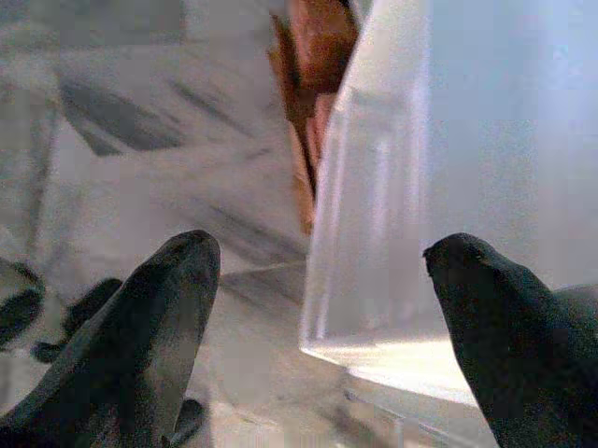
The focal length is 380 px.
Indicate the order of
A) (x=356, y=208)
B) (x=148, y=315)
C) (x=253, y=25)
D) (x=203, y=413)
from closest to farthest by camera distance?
(x=148, y=315), (x=356, y=208), (x=203, y=413), (x=253, y=25)

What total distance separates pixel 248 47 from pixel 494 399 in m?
0.982

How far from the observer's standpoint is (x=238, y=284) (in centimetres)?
74.3

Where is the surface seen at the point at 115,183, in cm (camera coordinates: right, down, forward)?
(-39.4, -7.8, 81.3)

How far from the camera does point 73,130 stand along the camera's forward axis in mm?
846

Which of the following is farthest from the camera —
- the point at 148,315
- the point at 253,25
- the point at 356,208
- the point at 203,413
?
the point at 253,25

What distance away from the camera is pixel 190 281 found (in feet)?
0.266

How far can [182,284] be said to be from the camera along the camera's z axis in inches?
3.00

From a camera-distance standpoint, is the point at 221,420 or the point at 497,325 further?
the point at 221,420

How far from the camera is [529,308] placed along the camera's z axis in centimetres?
6.5

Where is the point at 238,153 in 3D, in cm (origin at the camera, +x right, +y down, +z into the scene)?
(-13.4, -14.7, 84.3)

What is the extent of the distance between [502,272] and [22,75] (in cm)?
110.6

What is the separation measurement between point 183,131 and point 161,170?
0.104m

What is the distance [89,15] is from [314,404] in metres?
1.029

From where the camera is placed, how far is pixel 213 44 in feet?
3.028

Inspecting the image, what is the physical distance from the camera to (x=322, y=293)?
0.461 meters

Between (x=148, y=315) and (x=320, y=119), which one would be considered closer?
(x=148, y=315)

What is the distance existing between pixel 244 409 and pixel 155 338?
0.701 metres

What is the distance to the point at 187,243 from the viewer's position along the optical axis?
0.288 ft

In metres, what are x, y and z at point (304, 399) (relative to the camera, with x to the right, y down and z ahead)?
(0.009, 0.328, 0.693)

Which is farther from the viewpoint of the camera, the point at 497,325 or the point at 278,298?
the point at 278,298

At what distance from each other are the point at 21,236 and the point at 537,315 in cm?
91.2

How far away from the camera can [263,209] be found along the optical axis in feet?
2.634
